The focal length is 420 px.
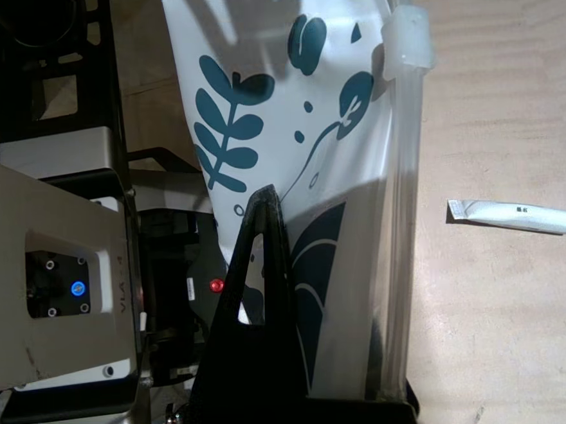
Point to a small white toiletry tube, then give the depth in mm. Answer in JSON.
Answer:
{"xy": [523, 215], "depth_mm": 233}

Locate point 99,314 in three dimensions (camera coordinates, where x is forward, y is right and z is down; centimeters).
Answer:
(36.9, -16.9, 9.4)

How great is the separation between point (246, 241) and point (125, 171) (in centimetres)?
42.6

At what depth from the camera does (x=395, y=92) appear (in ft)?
0.243

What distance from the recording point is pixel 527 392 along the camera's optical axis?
22.9 centimetres

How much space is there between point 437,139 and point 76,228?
29.3cm

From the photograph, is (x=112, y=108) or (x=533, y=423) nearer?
(x=533, y=423)

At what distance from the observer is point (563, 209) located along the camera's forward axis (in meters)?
0.238

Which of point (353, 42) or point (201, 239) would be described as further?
point (201, 239)

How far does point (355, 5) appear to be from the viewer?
8.6 centimetres

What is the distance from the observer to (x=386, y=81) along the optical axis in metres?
0.078

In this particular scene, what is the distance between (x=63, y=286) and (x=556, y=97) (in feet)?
1.558

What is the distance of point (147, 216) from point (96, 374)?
0.431 m

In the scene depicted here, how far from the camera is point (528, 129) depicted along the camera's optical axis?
0.838ft

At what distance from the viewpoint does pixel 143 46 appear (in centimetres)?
110.8

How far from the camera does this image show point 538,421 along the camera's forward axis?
0.740 feet

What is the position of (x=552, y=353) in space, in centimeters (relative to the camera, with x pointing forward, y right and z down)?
(23.2, 14.1, 7.4)

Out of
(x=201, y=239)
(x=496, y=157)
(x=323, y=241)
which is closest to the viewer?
(x=323, y=241)
